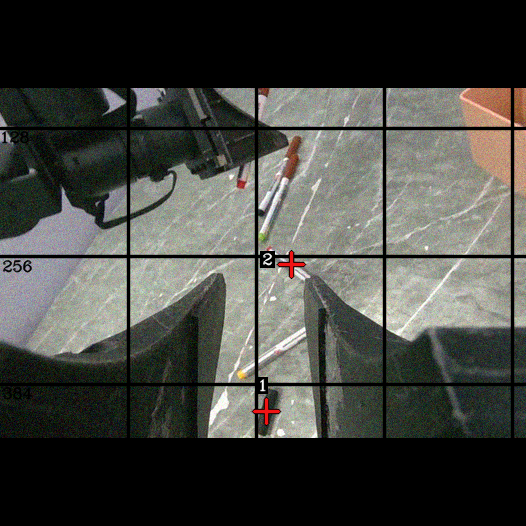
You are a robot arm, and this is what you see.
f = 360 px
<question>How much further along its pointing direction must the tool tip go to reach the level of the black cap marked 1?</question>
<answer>Something like 1.2 cm.</answer>
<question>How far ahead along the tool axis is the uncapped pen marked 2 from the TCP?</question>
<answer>16.9 cm ahead.</answer>
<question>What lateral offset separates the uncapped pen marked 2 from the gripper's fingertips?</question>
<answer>Probably 1.9 cm right.</answer>
